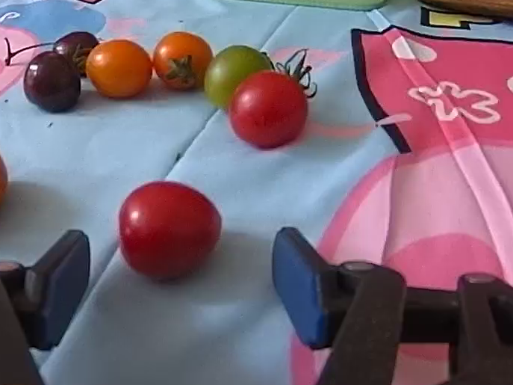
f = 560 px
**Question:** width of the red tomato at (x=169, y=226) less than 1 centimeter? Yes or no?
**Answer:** No.

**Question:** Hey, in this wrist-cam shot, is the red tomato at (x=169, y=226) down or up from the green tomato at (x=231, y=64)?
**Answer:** Down.

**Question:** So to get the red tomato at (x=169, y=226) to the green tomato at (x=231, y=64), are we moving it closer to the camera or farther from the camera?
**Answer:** Farther.

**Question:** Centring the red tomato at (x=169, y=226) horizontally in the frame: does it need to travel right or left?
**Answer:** Right.

